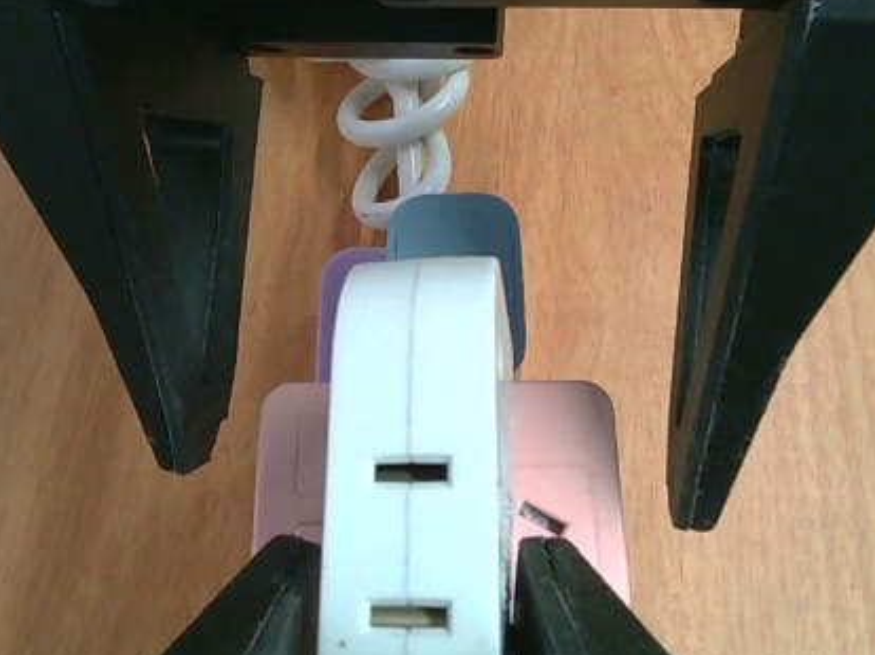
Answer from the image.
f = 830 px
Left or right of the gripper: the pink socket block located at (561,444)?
right

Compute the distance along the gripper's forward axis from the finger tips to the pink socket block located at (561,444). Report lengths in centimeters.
3.9 cm

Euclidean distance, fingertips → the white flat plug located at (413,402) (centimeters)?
2.7 cm

